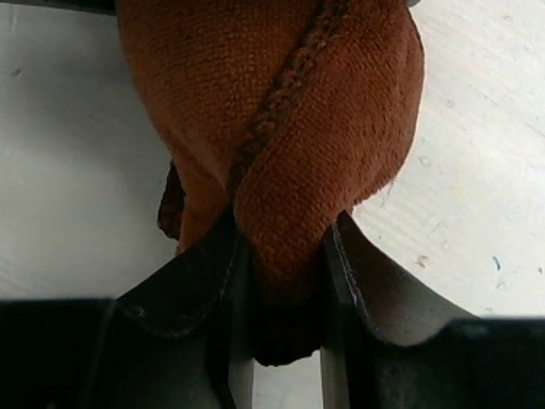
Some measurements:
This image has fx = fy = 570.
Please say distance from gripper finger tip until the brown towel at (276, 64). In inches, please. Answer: 2.0
